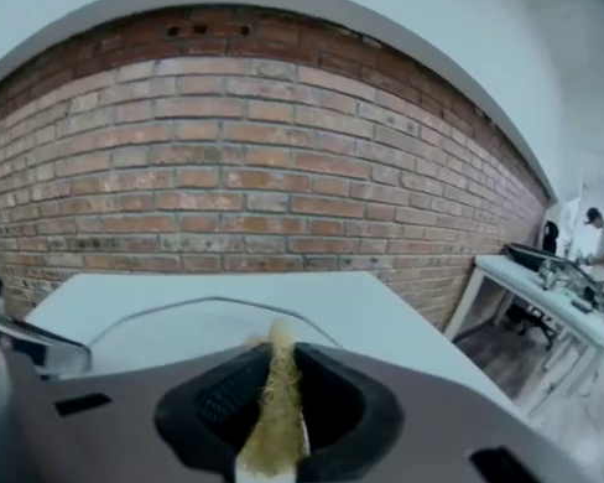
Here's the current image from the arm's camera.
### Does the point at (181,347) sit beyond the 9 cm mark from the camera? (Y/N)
Y

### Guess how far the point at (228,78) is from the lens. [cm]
Somewhere near 36.1 cm.

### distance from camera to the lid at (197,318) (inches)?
Maybe 10.8 in.

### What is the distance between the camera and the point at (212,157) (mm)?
It's 416 mm away.

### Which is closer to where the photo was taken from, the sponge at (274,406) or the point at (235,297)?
That would be the sponge at (274,406).

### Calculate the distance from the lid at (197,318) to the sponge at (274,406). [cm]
~25.9 cm

